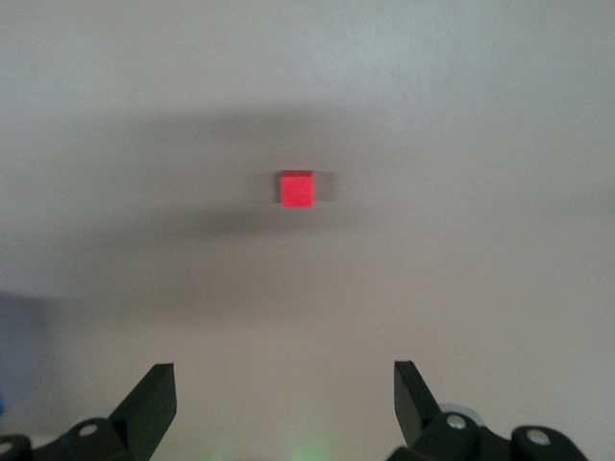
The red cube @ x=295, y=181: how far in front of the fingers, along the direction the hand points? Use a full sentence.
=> For the fingertips to be even with the red cube @ x=295, y=181, the arm must advance 267 mm.
